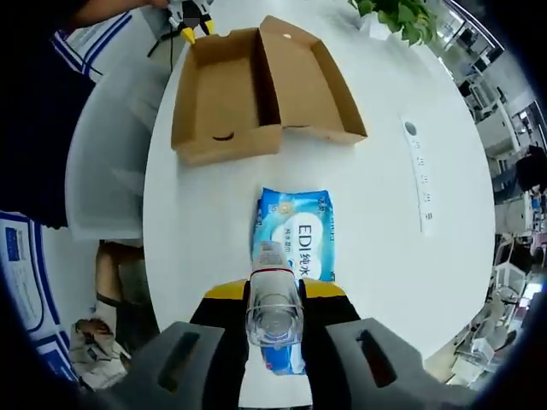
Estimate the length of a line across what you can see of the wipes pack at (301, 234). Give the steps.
Actual size ≈ 11.8 cm
Edges: (252, 233), (334, 236)
Size in pixels = √((334 - 252)² + (236 - 233)²) = 82 px
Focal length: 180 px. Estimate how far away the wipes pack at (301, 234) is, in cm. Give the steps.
Depth = focal length × actual size / size in pixels = 180 × 11.8 / 82 = 25.9 cm
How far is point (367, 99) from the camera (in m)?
0.326
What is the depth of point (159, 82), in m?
0.326
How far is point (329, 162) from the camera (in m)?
0.302
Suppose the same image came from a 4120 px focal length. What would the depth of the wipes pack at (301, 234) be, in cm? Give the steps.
Depth = focal length × actual size / size in pixels = 4120 × 11.8 / 82 = 592.9 cm
